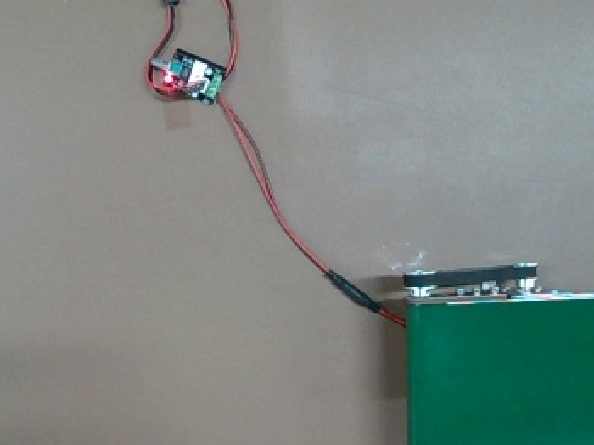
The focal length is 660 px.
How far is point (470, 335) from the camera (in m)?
0.55
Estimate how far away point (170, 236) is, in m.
0.61
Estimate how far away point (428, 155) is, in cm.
59.5
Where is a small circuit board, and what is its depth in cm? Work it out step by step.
Location: (192, 75)
Endpoints: (168, 66), (220, 87)
Size in the image = √((220 - 168)² + (87 - 66)²) = 56 px
Actual size ≈ 5.0 cm
Distance from the camera = focal length × actual size / size in the image = 660 × 5.0 / 56 = 58.9 cm
